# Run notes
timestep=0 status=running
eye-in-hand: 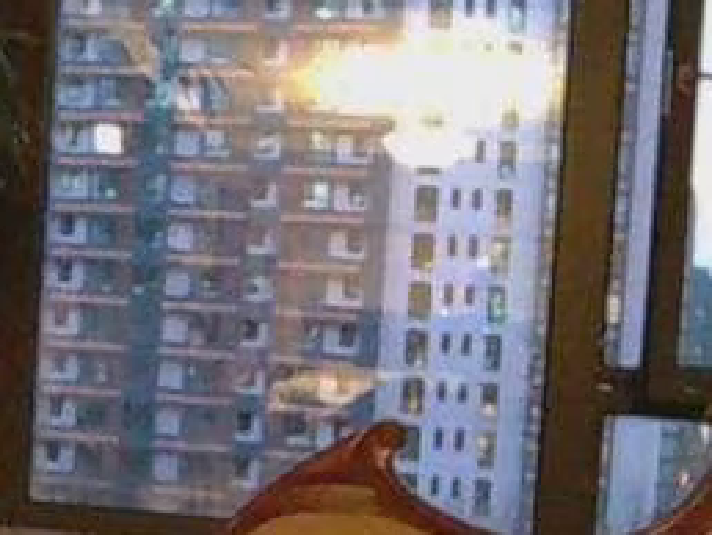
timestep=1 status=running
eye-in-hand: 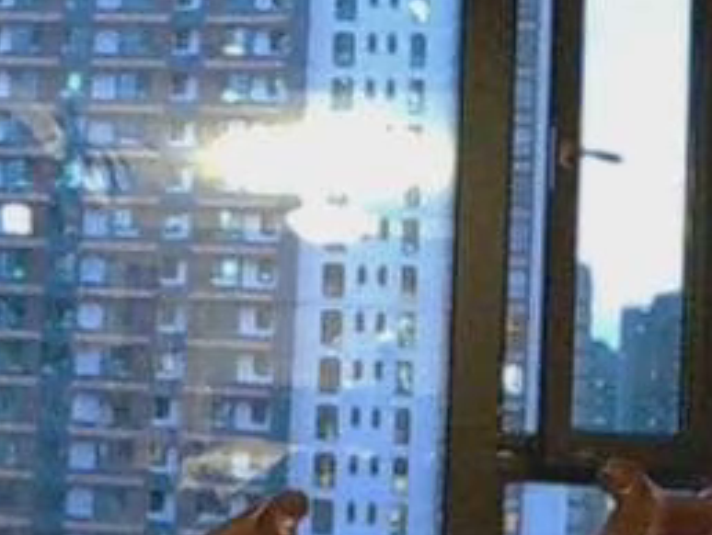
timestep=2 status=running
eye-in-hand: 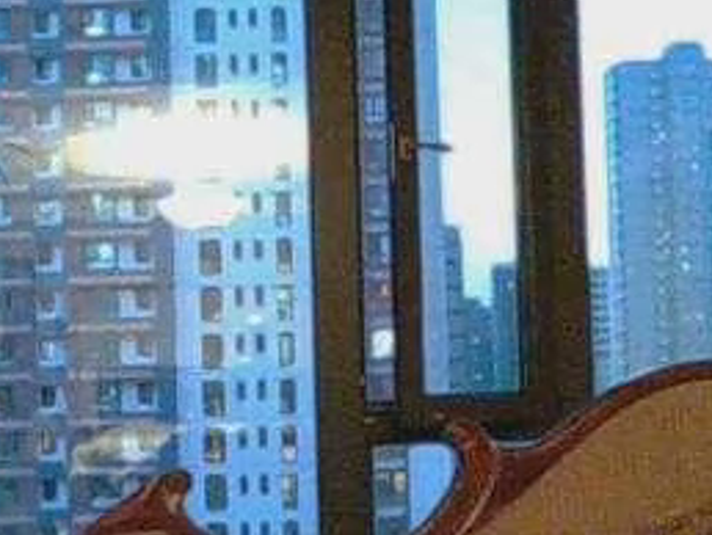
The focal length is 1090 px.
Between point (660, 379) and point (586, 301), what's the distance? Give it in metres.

0.70

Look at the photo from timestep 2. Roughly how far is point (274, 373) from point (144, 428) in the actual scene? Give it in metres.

0.33

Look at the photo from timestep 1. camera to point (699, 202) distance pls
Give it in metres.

2.45

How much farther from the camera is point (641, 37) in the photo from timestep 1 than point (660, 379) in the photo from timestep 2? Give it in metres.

0.50

